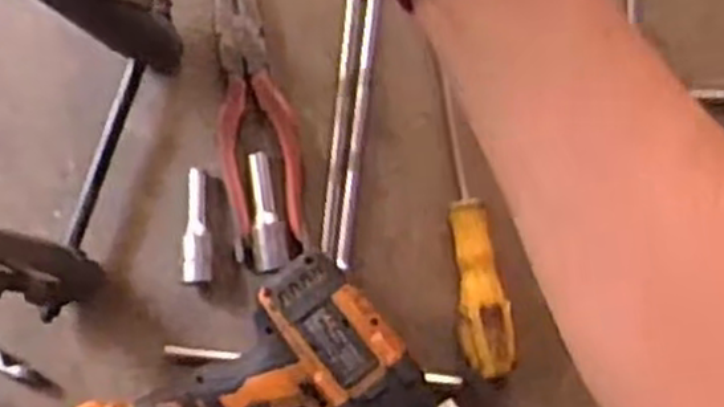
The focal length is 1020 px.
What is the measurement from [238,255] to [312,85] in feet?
0.41

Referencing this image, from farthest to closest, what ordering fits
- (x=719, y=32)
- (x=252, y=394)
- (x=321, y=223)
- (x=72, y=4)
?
(x=719, y=32) → (x=321, y=223) → (x=252, y=394) → (x=72, y=4)

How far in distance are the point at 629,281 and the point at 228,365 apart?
1.210ft

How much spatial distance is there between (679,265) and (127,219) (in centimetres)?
46.9

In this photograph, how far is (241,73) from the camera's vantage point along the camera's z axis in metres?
0.68

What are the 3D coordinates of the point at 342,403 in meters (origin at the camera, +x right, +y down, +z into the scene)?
(-0.012, 0.120, 0.606)

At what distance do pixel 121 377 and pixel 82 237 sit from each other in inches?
3.78

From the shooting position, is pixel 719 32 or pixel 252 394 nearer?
pixel 252 394

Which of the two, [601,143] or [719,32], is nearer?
[601,143]

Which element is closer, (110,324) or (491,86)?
(491,86)

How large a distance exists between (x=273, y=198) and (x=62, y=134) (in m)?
0.15

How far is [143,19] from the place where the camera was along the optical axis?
577 millimetres

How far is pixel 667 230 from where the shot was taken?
11.25 inches

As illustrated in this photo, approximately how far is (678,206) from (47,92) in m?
0.52

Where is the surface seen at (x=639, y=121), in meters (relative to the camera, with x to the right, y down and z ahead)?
(0.078, -0.023, 0.292)

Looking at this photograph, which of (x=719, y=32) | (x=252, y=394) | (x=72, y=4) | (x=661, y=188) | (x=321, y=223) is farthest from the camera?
(x=719, y=32)

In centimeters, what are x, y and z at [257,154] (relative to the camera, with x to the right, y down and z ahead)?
(-6.9, -3.2, 67.8)

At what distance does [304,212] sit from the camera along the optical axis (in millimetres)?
677

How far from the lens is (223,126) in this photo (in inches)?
26.98

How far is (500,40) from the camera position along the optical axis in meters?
0.31

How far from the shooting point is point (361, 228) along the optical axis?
2.291ft

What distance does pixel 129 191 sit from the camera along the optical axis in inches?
26.96

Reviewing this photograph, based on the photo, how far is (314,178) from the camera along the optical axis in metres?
0.69
